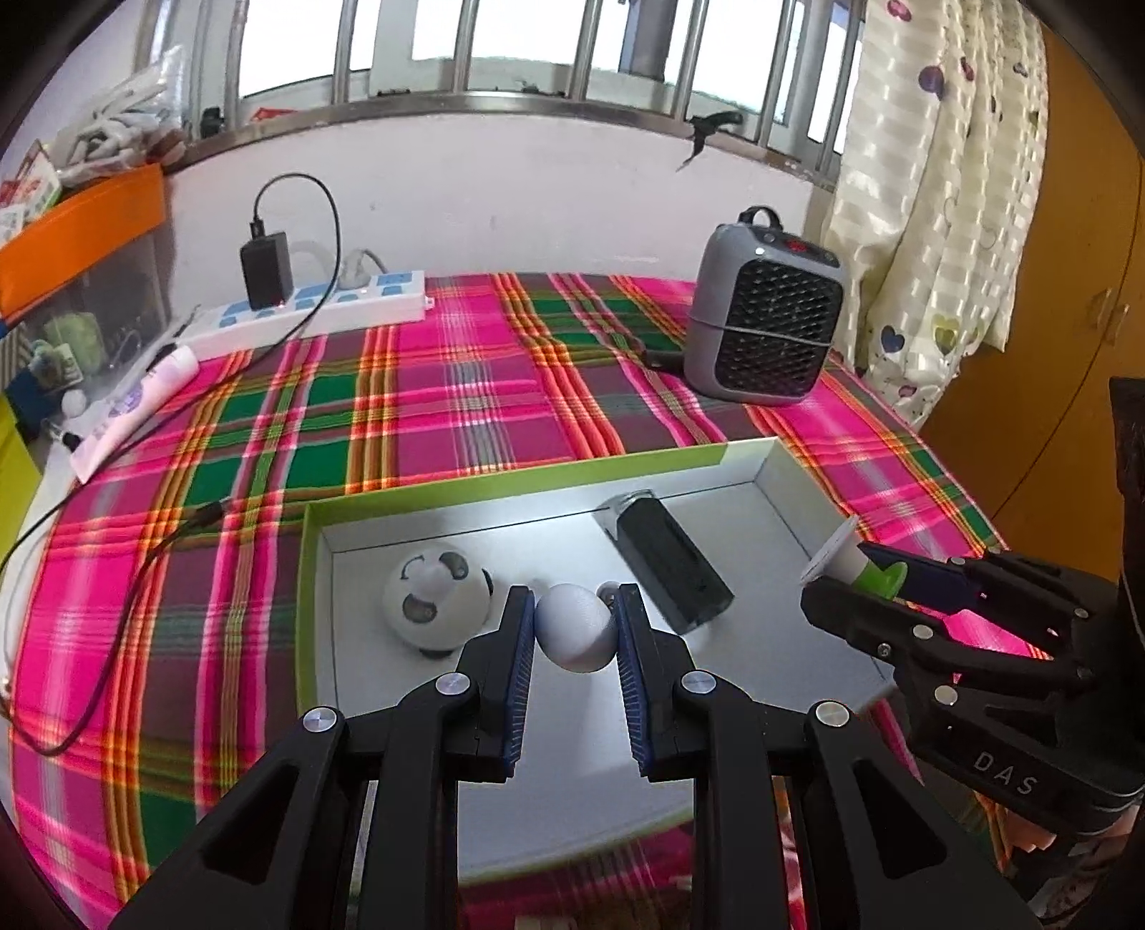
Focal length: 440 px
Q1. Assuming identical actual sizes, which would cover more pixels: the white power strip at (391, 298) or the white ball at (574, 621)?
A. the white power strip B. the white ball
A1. B.

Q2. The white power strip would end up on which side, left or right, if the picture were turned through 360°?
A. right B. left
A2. B.

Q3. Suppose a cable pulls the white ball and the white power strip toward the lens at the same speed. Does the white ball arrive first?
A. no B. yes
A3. B.

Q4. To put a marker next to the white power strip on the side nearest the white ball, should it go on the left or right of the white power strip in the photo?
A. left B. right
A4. B.

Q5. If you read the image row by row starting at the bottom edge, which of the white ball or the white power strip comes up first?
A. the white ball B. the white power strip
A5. A.

